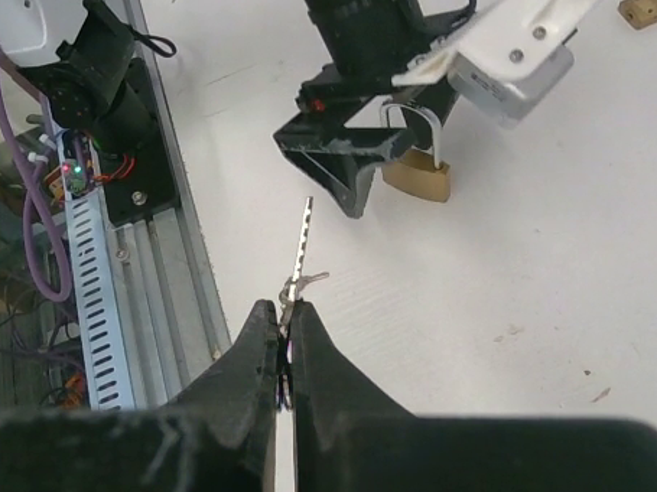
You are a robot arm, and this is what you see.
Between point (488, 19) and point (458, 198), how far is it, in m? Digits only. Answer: 0.21
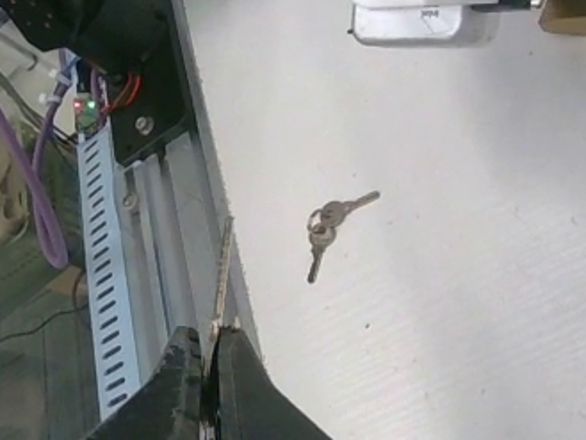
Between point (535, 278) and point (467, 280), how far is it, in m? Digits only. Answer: 0.03
